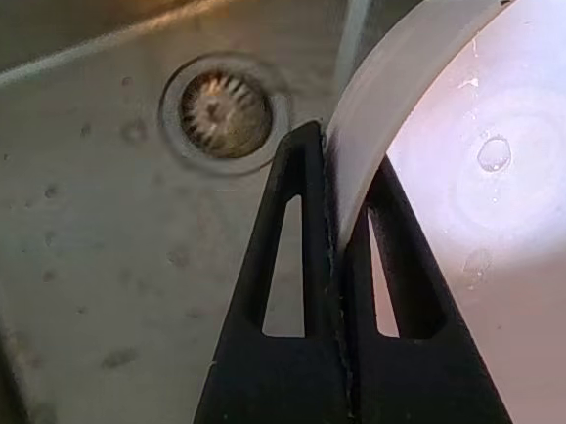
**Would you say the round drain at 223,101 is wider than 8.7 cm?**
yes

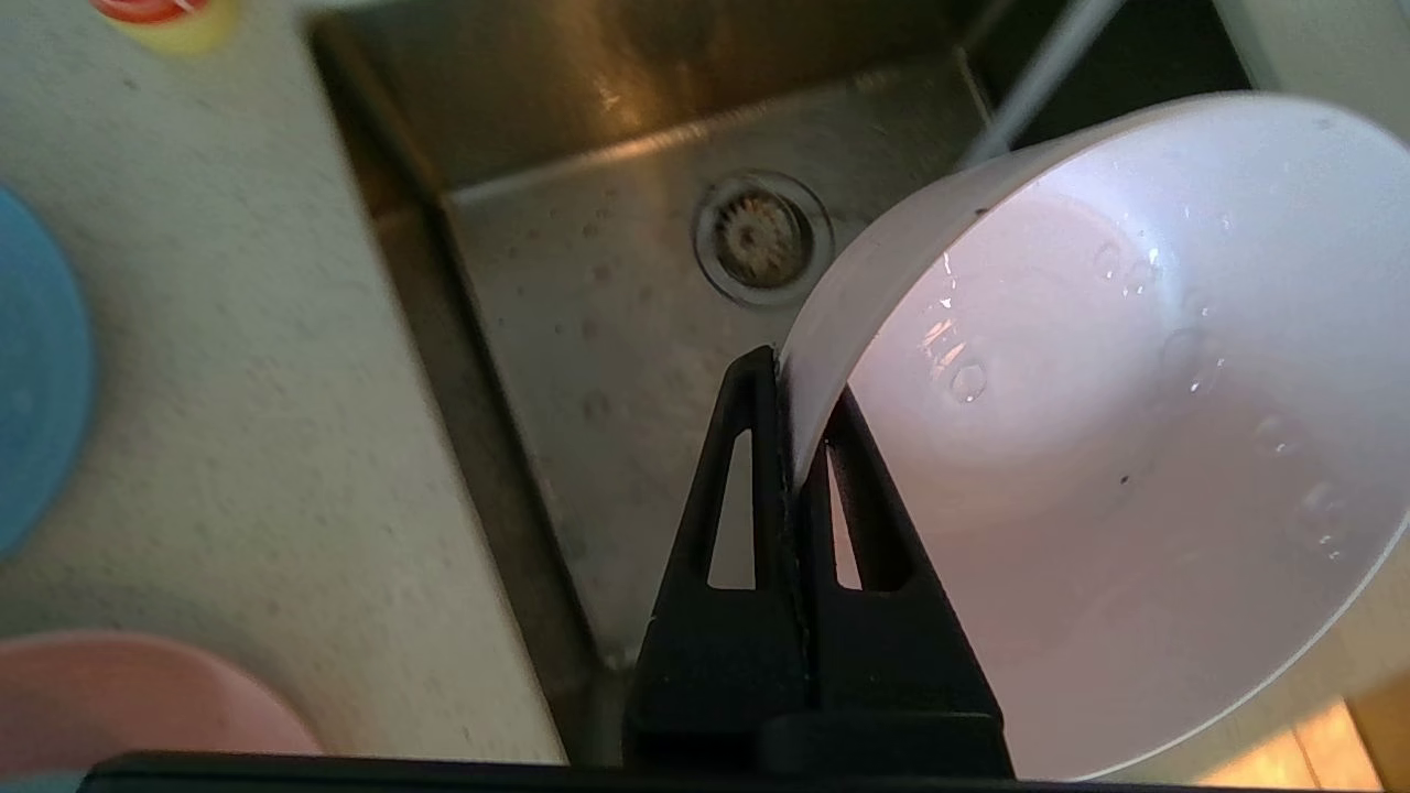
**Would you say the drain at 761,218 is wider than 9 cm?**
yes

